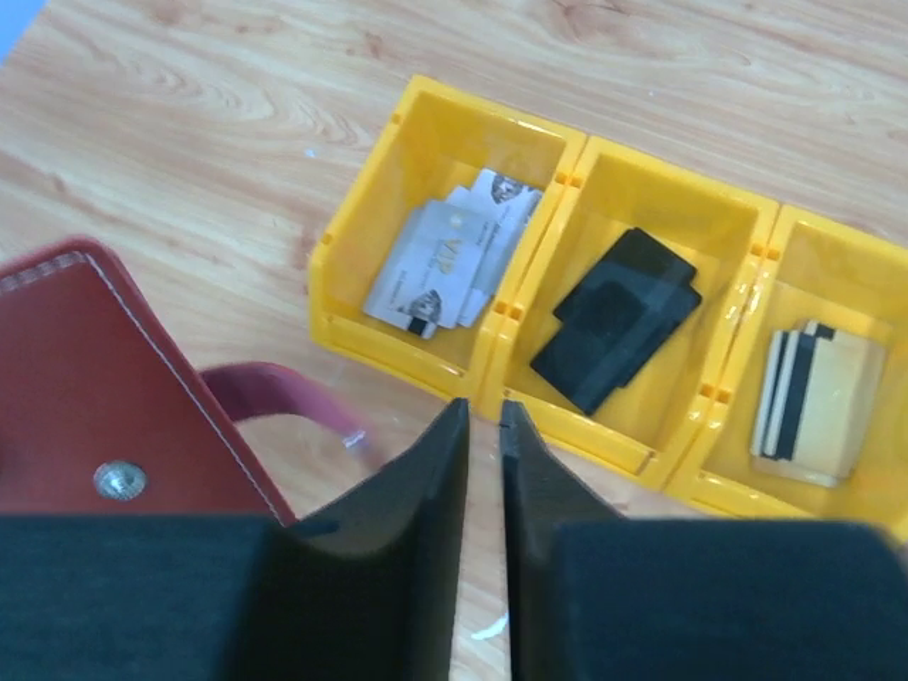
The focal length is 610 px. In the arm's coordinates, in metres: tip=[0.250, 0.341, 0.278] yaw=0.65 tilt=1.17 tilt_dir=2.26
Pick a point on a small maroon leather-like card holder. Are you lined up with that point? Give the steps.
Small maroon leather-like card holder: pixel (54, 375)
Where the gripper would land, going straight down: (534, 487)
Error right in the image: about -0.077 m
Error up in the image: about 0.001 m
Image right, in the arm's axes = (cos(yaw), sin(yaw)) = (cos(0.65), sin(0.65)) = (0.796, 0.605)
Image up, in the arm's axes = (-sin(yaw), cos(yaw)) = (-0.605, 0.796)
Move = error right * image right + error up * image up = -0.077 * (0.796, 0.605) + 0.001 * (-0.605, 0.796) = (-0.062, -0.046) m
Target = tip + move = (0.250, 0.341) + (-0.062, -0.046) = (0.188, 0.295) m
Distance to move = sqrt((-0.062)^2 + (-0.046)^2) = 0.077 m
Lined up (within 0.02 m)? 0.077 >= 0.02, so no
